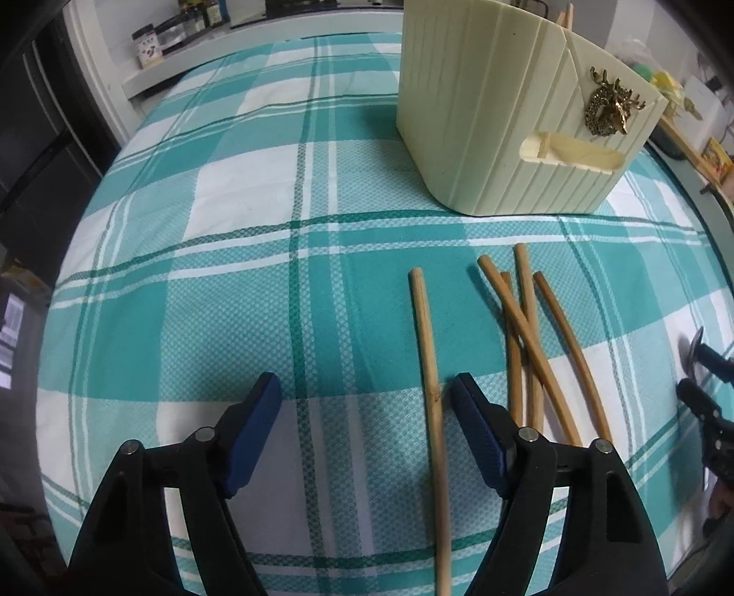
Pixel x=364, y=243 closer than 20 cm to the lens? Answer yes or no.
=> yes
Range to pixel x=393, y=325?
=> approximately 12.8 cm
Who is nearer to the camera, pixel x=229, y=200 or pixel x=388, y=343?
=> pixel x=388, y=343
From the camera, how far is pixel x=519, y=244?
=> approximately 14.4 cm
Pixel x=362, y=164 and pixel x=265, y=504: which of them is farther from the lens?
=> pixel x=362, y=164
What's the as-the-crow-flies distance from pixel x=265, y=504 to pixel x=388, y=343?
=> approximately 9.3 cm
